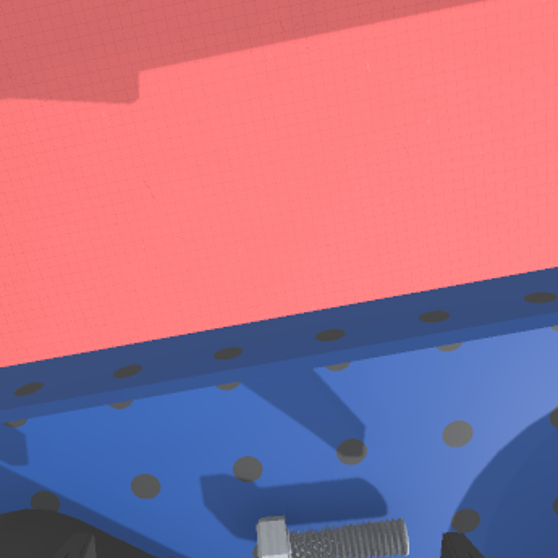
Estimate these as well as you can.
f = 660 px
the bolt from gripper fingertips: 1.5 centimeters
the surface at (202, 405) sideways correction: Left 1.3 centimeters
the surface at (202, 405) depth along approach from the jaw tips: 1.5 centimeters
